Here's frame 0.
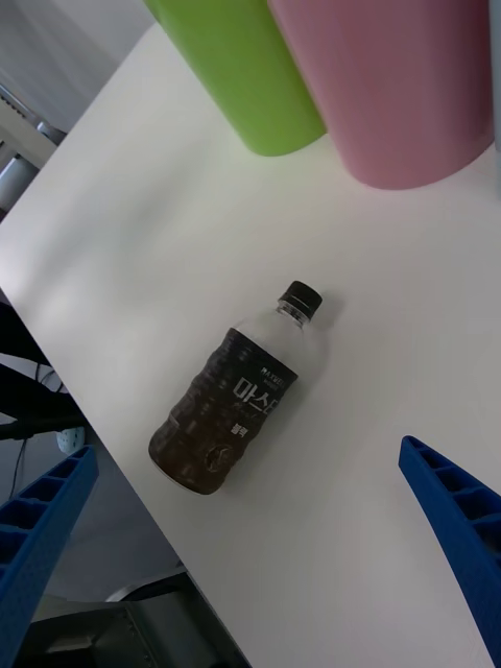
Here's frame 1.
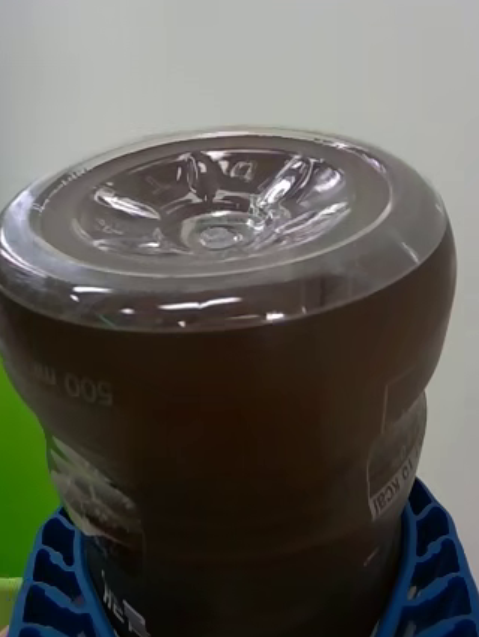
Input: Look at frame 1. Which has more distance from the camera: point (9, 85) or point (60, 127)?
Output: point (9, 85)
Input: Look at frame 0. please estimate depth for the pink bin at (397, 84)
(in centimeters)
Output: 28.0 cm
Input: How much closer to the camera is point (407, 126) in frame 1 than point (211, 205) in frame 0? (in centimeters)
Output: 14.7 cm
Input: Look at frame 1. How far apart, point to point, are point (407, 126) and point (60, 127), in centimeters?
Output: 45.3 cm
